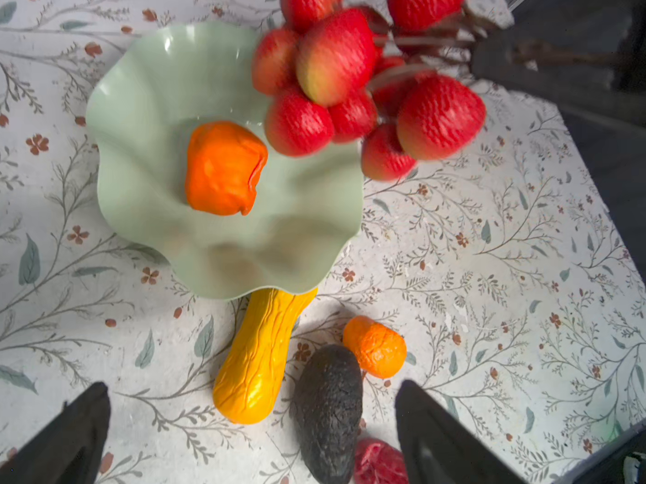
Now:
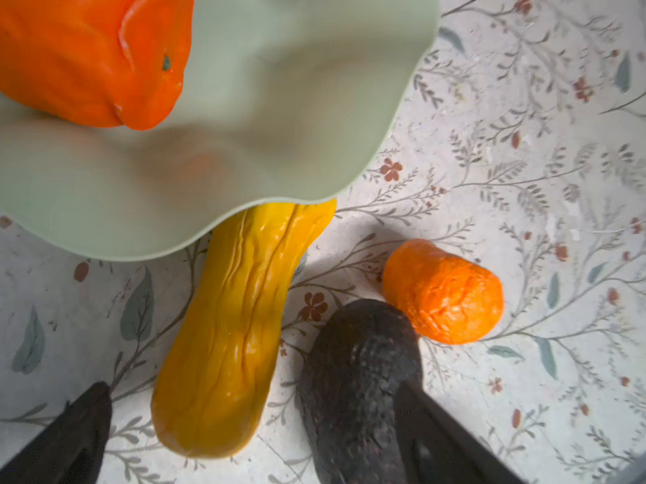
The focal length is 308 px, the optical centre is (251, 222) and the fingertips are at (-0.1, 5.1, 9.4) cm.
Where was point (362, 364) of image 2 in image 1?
[329, 373]
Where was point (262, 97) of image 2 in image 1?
[272, 237]
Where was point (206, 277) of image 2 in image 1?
[248, 320]
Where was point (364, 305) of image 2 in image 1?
[331, 346]
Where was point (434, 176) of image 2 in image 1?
[373, 281]
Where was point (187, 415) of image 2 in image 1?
[234, 397]
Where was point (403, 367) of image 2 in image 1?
[351, 378]
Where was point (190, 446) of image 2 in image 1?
[233, 418]
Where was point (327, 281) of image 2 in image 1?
[311, 336]
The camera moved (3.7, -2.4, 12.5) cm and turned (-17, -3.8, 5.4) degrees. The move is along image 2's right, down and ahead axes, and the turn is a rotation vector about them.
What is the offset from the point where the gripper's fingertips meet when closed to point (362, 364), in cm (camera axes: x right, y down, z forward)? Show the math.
In image 1: (329, 373)
Lens distortion: small
Corrected for the turn = (329, 373) rotated by (17, 3.8, -5.4) degrees = (352, 265)
Disparity in y = 265 − 364 = -99 px
Pixels from centre = 265 − 222 = 43 px
Depth = (focal length × move down − pixels from centre × move ahead) / disparity = (308 × (-2.4) − 43 × 12.5) / (-99) = (-739.2 − 537.5) / (-99) = -1276.7 / (-99) = 12.9 cm
Right of the camera ≈ 4.6 cm
Down from the camera ≈ 5.5 cm
From the fingertips = (right, down, depth) − fingertips = (4.6, 5.5, 12.9) − (-0.1, 5.1, 9.4) = (4.7, 0.4, 3.5) cm
If I closed now, would that point be between the fingertips? no
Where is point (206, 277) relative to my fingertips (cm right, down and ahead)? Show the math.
In image 1: (248, 320)
Lens distortion: small
Corrected for the turn = (248, 320) rotated by (17, 3.8, -5.4) degrees = (273, 225)
Disparity in x = 273 − 206 = 67 px
Pixels from centre = 273 − 251 = 22 px
Depth = (focal length × move right − pixels from centre × move ahead) / disparity = (308 × 3.7 − 22 × 12.5) / 67 = (1139.6 − 275) / 67 = 864.6 / 67 = 12.9 cm
Right of the camera = (x − centre x) × depth / focal length = (206 − 251) × 12.9 / 308 = -1.9 cm
Down from the camera = (y − centre y) × depth / focal length = (277 − 222) × 12.9 / 308 = 2.3 cm
From the fingertips = (right, down, depth) − fingertips = (-1.9, 2.3, 12.9) − (-0.1, 5.1, 9.4) = (-1.8, -2.8, 3.5) cm
If I closed now, would that point be between the fingertips? no
